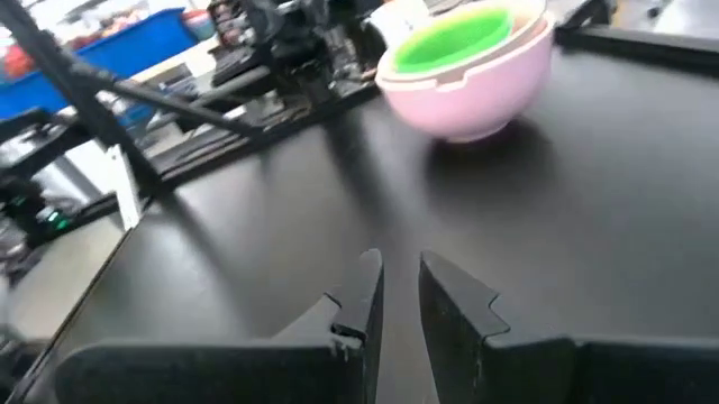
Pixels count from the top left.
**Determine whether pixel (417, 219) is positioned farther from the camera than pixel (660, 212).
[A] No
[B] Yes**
B

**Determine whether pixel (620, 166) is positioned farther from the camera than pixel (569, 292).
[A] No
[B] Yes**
B

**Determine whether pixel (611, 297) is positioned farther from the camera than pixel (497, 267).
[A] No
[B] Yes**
A

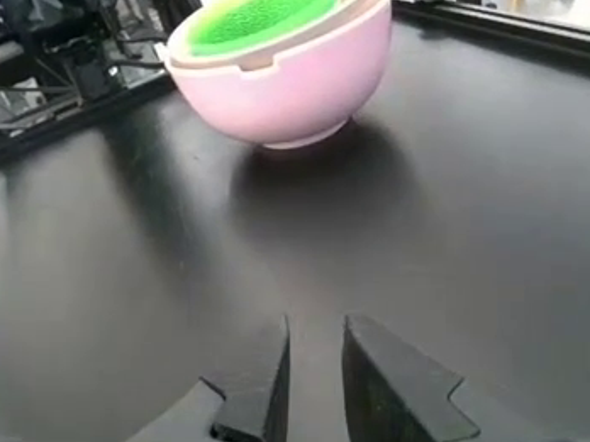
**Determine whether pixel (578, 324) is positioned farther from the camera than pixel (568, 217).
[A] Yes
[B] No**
B

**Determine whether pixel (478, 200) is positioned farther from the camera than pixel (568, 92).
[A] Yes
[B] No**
B

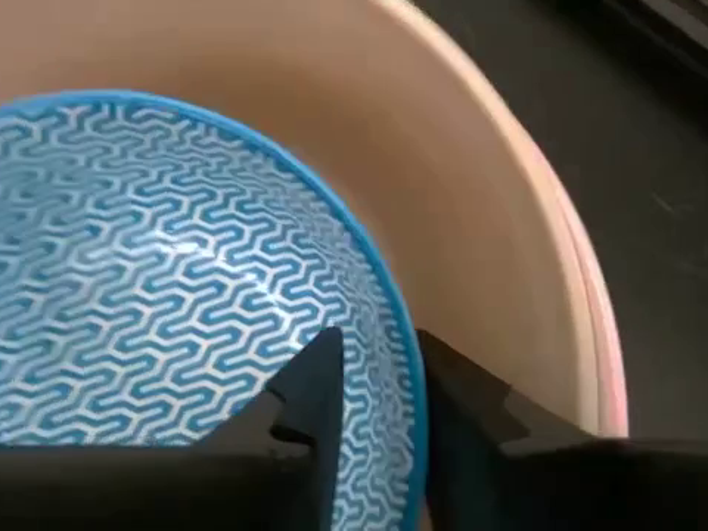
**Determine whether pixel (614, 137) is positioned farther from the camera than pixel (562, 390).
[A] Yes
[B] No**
A

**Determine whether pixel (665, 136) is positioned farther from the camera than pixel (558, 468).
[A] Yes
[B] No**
A

